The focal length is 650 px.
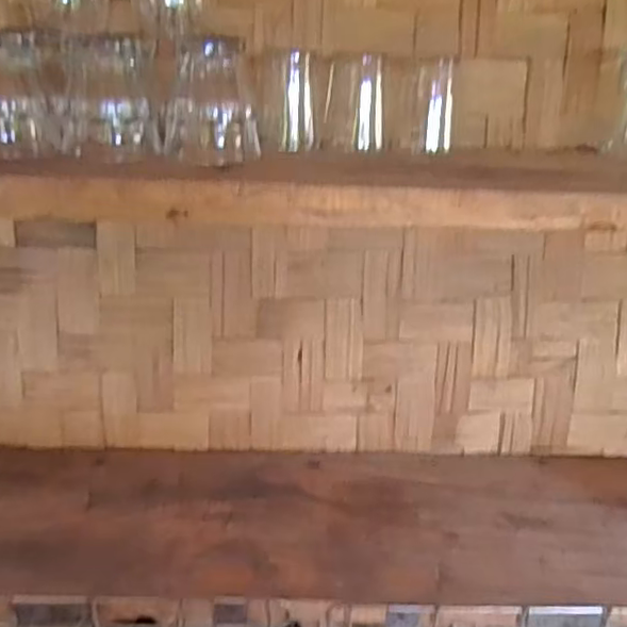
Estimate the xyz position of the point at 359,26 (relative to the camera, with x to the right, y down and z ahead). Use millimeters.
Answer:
(43, -268, 611)

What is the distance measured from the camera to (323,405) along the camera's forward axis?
665mm

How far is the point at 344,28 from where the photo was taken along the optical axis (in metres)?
0.611

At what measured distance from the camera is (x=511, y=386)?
666 millimetres

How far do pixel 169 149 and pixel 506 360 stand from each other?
0.384m

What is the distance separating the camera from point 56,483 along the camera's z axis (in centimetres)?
60.8

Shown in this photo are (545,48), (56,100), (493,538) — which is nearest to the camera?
(56,100)

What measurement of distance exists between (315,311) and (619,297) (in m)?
0.302

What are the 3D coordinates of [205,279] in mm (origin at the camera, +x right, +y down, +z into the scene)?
(-107, -33, 641)

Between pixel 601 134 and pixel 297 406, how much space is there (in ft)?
1.298

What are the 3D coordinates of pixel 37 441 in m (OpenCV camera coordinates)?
(-0.288, 0.134, 0.669)

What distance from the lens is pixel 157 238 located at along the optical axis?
63.3cm

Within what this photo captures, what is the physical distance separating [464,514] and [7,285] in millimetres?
490

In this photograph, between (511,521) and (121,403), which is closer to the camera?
(511,521)

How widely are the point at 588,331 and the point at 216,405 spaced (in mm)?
383

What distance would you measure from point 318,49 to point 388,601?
48.5cm

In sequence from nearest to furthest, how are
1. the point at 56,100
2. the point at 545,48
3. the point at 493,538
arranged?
the point at 56,100 → the point at 493,538 → the point at 545,48

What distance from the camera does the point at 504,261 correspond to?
646 mm

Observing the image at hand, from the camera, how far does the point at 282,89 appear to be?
574mm

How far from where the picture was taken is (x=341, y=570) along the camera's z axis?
0.517 metres

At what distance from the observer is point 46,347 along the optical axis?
644 millimetres

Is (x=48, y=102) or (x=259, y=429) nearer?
(x=48, y=102)

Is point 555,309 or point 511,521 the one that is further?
point 555,309
